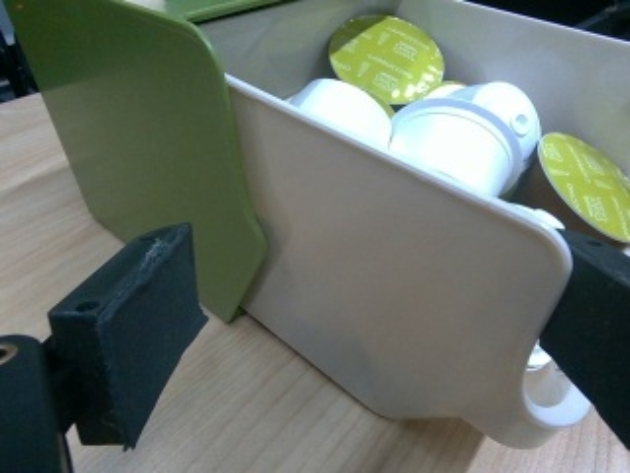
What is the direct line distance between the side wall at (377, 276) and pixel (233, 322), in cm? Round it.
=> 11cm
Quick one: pixel (233, 322) nearer the lens than pixel (20, 142)? Answer yes or no.
=> yes
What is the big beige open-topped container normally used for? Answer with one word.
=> Storage
Please tell me the depth of the side wall at (377, 276) as seen from the camera. [cm] Round it.
=> 10cm
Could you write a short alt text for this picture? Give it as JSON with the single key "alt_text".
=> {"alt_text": "An open beige bin beside a green panel on a wooden surface, holding small white pods with yellow-green lids, with dark gripper fingers at the edges."}
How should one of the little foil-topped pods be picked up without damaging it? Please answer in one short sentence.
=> Grip it gently by its sides so the thin lid isn't punctured or the body crushed.
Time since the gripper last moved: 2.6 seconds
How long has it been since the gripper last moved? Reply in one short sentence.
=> It has been 2.6 seconds since the gripper last moved.
which of pixel (386, 168) and pixel (262, 166) does the camera see from farther away
=> pixel (262, 166)
